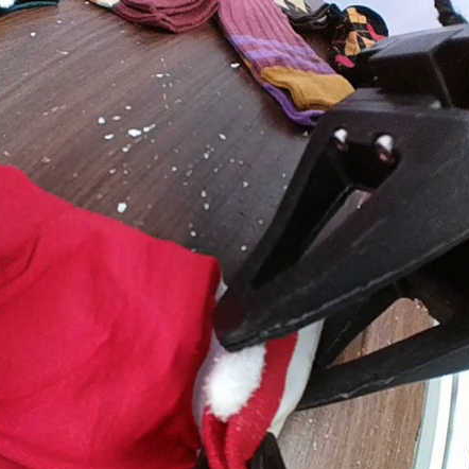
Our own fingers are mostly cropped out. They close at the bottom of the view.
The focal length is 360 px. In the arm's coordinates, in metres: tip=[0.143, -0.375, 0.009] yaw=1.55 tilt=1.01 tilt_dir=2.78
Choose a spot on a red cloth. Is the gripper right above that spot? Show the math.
Red cloth: at (50, 328)
Where the gripper would land: (238, 447)
Offset right in the image ~ -0.056 m
Offset up in the image ~ 0.029 m
Image right, in the arm's axes = (cos(yaw), sin(yaw)) = (cos(1.55), sin(1.55)) = (0.021, 1.000)
Image up, in the arm's axes = (-sin(yaw), cos(yaw)) = (-1.000, 0.021)
Move = offset right * image right + offset up * image up = -0.056 * (0.021, 1.000) + 0.029 * (-1.000, 0.021) = (-0.030, -0.055) m
Goal = tip + move = (0.143, -0.375) + (-0.030, -0.055) = (0.113, -0.430) m
Length of the move = sqrt((-0.030)**2 + (-0.055)**2) = 0.063 m
Lined up (within 0.02 m)? 0.063 >= 0.02, so no
